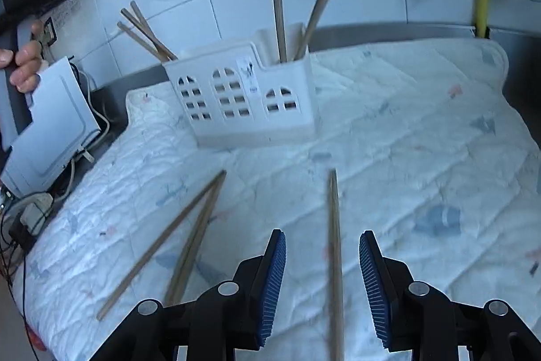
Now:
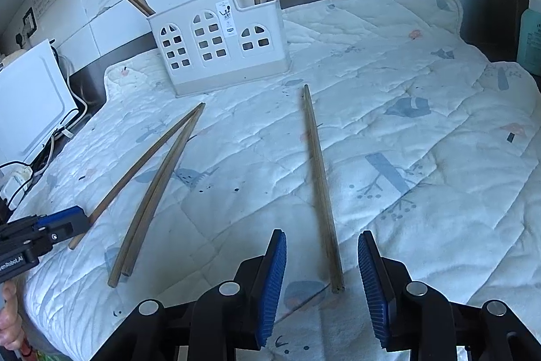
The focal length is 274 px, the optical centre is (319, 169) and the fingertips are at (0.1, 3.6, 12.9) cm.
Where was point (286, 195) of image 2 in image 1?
[304, 324]
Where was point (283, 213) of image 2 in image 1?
[300, 345]
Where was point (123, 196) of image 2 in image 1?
[145, 277]
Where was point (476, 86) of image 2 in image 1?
[513, 184]
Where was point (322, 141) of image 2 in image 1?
[344, 263]
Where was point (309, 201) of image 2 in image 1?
[325, 335]
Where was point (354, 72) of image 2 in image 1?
[387, 149]
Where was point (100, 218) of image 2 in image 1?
[124, 295]
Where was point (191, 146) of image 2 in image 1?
[212, 234]
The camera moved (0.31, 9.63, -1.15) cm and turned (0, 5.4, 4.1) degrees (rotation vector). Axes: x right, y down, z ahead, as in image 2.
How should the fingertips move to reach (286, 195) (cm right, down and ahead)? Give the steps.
Match in image 1: (304, 324)
Lens distortion: too large to triangulate
Depth by eye ≈ 18.4 cm
Right of the camera = (x - centre x) · depth / focal length = (286 - 319) · 18.4 / 274 = -2.2 cm
Down from the camera = (y - centre y) · depth / focal length = (195 - 169) · 18.4 / 274 = 1.7 cm
Offset = (right, down, depth) - fingertips = (-2.2, 1.7, 18.4) - (0.1, 3.6, 12.9) = (-2.3, -1.9, 5.5) cm
Would the fingertips close on that exact spot? no
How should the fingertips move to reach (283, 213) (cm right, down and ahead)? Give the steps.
Match in image 1: (300, 345)
Lens distortion: too large to triangulate
Depth by eye ≈ 17.3 cm
Right of the camera = (x - centre x) · depth / focal length = (283 - 319) · 17.3 / 274 = -2.3 cm
Down from the camera = (y - centre y) · depth / focal length = (213 - 169) · 17.3 / 274 = 2.8 cm
Offset = (right, down, depth) - fingertips = (-2.3, 2.8, 17.3) - (0.1, 3.6, 12.9) = (-2.4, -0.8, 4.4) cm
Would the fingertips close on that exact spot? no
